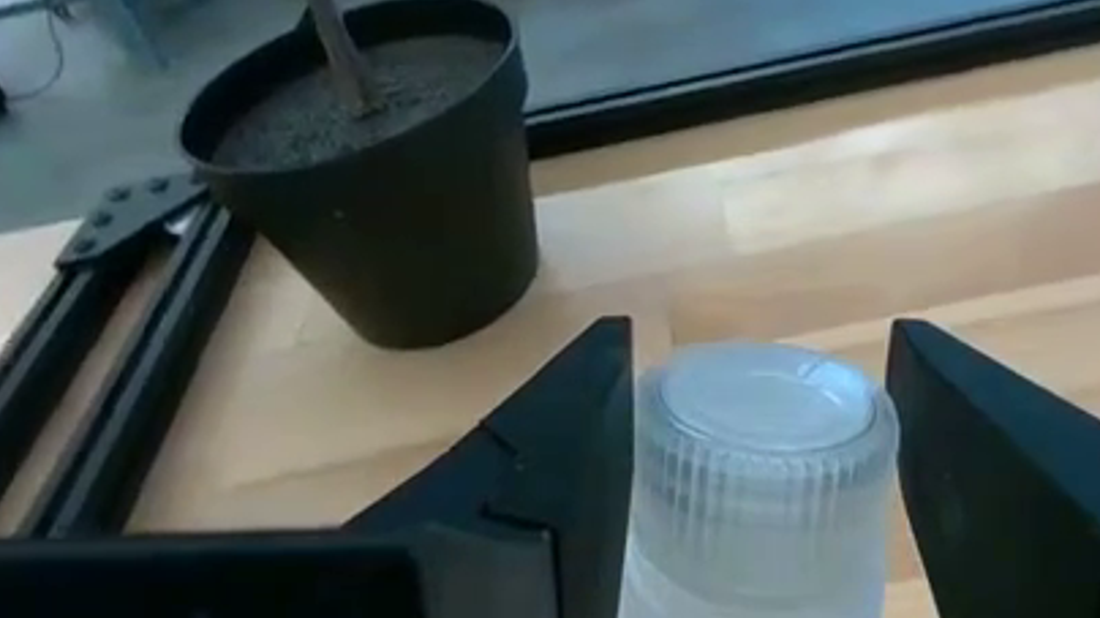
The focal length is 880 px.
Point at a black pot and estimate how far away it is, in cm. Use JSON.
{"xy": [398, 219], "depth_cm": 28.9}
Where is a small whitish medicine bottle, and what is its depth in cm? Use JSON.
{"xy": [766, 423], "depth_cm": 9.9}
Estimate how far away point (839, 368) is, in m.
0.11
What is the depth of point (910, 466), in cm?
9.3
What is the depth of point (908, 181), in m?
0.37
